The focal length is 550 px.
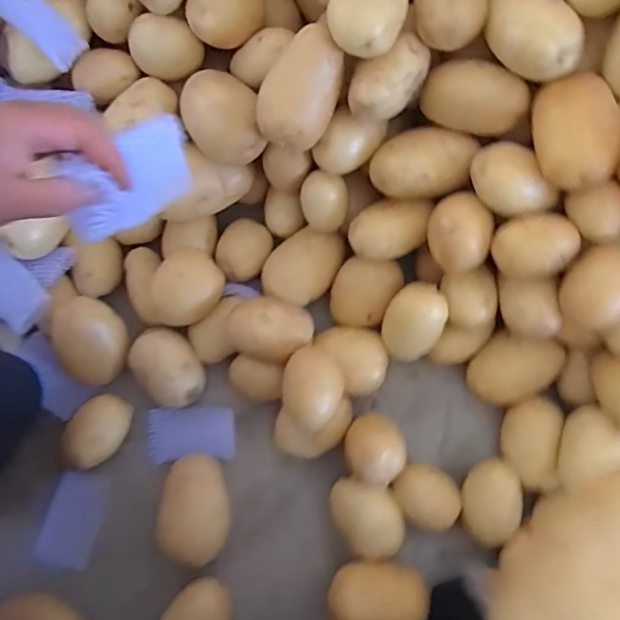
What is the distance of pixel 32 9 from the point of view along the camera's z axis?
575mm

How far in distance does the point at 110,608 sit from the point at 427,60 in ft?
2.314

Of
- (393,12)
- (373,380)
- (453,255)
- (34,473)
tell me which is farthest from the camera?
(34,473)

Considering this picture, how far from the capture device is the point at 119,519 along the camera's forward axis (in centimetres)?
66.7

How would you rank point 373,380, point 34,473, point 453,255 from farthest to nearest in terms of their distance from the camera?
point 34,473
point 373,380
point 453,255

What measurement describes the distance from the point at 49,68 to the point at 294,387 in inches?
16.85

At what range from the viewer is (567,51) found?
0.482 meters

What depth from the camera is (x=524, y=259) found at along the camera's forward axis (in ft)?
1.779

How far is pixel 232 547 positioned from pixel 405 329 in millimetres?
330

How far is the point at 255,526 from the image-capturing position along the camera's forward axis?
0.665 metres

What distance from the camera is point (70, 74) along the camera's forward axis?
0.573 m

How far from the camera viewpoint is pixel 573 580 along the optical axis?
0.745ft

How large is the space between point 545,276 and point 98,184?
1.429ft

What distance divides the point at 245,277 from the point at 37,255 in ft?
0.782

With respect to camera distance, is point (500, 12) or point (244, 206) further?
point (244, 206)

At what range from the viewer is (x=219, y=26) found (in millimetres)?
546

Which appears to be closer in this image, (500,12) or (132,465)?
(500,12)

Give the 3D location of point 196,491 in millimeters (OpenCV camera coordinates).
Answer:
(-123, 197, 600)

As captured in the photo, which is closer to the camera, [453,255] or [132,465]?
[453,255]

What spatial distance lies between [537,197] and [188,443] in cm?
47.8

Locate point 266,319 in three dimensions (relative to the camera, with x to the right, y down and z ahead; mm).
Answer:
(-48, 11, 607)

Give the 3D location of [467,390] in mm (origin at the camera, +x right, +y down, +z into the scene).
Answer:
(191, 98, 663)

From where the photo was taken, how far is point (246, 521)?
66.2 centimetres
